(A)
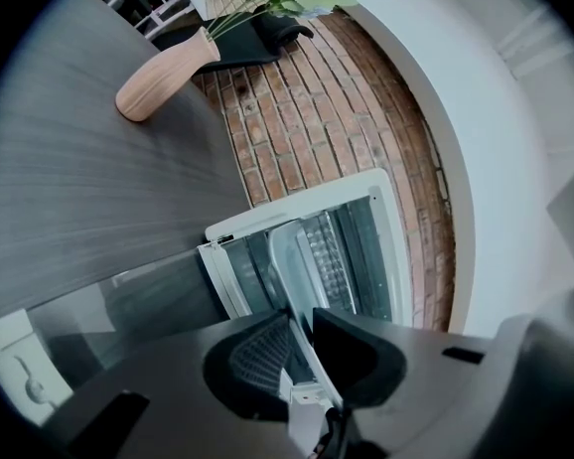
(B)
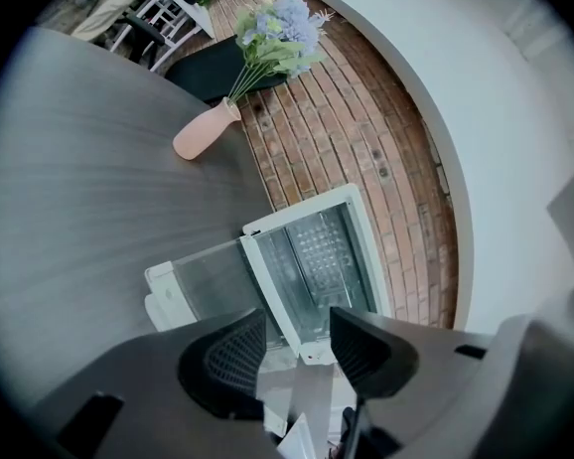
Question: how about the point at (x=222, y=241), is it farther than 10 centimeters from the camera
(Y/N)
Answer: Y

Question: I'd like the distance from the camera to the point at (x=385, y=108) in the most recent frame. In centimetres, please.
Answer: Along the camera's viewing axis, the point at (x=385, y=108) in the most recent frame is 41.7 centimeters out.

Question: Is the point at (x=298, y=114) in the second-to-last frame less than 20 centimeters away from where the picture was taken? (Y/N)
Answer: N

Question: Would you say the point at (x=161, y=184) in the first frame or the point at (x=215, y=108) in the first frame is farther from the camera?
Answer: Between the point at (x=161, y=184) in the first frame and the point at (x=215, y=108) in the first frame, the greater distance from the camera belongs to the point at (x=215, y=108) in the first frame.

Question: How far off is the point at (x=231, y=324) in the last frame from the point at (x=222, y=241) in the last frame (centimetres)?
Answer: Measured in 3D, the distance from the point at (x=222, y=241) in the last frame to the point at (x=231, y=324) in the last frame is 24.3 centimeters.

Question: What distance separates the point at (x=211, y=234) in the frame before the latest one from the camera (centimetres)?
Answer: The distance from the camera to the point at (x=211, y=234) in the frame before the latest one is 19.1 centimeters.

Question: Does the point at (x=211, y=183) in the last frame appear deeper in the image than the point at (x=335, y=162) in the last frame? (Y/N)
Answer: N

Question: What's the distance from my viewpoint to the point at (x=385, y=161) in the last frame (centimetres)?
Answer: From where the picture was taken, the point at (x=385, y=161) in the last frame is about 45.7 centimeters away.

